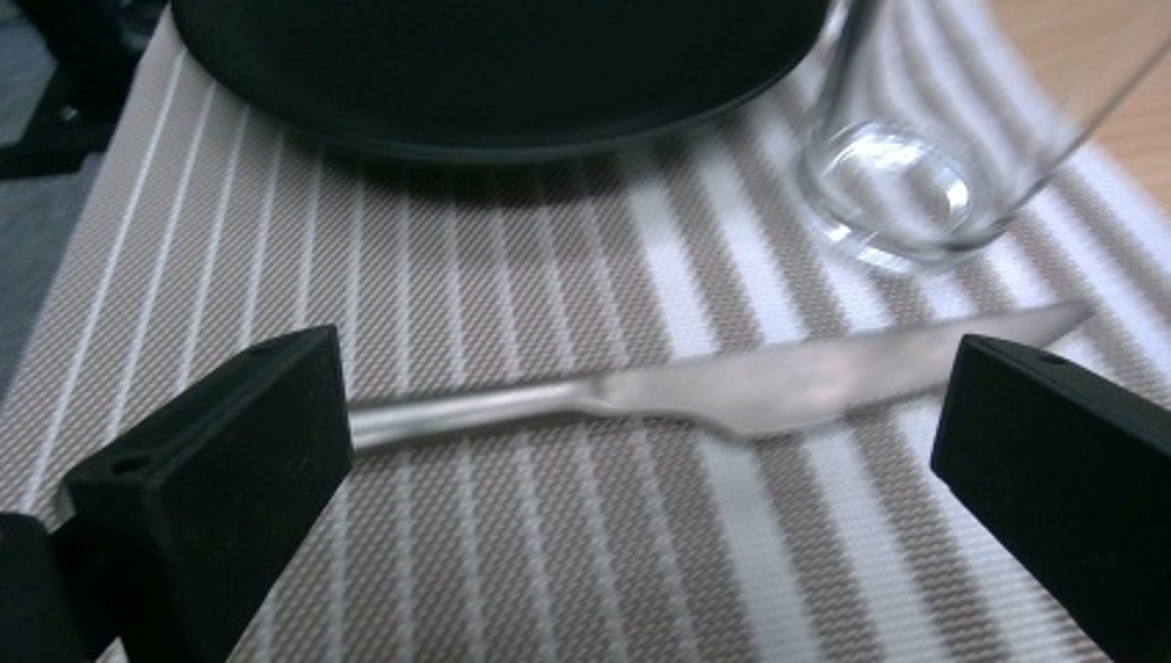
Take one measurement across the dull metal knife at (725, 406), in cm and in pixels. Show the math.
True size: about 1.9 cm
Edges: (719, 355), (730, 437)
Size in pixels = sqrt((730 - 719)^2 + (437 - 355)^2) = 83 px
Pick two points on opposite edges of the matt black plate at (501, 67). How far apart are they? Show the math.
True size: about 14.7 cm
Edges: (222, 82), (774, 82)
Size in pixels = 774 - 222 = 552 px
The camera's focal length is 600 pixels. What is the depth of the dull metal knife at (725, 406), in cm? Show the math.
Distance from the camera = focal length * true size / size in pixels = 600 * 1.9 / 83 = 13.7 cm
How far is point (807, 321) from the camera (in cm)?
14.9
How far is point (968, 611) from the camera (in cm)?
11.3
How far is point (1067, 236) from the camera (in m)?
0.17
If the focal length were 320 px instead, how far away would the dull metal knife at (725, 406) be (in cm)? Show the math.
Distance from the camera = focal length * true size / size in pixels = 320 * 1.9 / 83 = 7.3 cm
